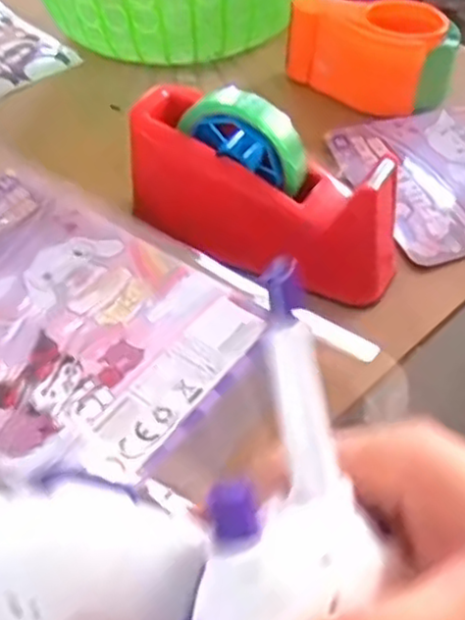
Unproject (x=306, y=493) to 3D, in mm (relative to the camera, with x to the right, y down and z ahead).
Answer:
(20, 49, 190)

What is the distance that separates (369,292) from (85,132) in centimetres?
33.5

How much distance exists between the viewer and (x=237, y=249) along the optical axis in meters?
0.48

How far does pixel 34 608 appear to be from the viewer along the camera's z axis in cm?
19.6

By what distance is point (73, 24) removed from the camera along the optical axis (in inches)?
27.15

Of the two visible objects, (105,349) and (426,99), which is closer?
(105,349)

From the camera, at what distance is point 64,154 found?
0.65m

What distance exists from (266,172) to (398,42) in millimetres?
210

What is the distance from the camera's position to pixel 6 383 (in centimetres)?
40.2

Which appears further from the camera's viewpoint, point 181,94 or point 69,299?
point 181,94

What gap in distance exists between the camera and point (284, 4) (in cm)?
66.9

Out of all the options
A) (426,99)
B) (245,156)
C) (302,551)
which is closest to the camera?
(302,551)

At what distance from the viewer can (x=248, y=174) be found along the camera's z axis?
18.66 inches

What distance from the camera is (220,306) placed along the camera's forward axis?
1.417 feet

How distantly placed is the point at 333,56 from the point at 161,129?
0.769ft

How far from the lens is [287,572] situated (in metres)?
0.18

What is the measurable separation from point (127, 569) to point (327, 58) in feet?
1.79

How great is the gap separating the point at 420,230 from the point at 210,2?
0.958 ft

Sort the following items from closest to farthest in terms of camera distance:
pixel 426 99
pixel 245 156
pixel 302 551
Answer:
pixel 302 551 → pixel 245 156 → pixel 426 99

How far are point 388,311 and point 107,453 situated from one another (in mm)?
227

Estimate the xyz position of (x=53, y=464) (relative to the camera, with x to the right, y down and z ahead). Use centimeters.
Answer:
(-9.0, 7.7, 36.1)

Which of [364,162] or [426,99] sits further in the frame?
[426,99]

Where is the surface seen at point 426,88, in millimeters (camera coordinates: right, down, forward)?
(183, -209, 653)
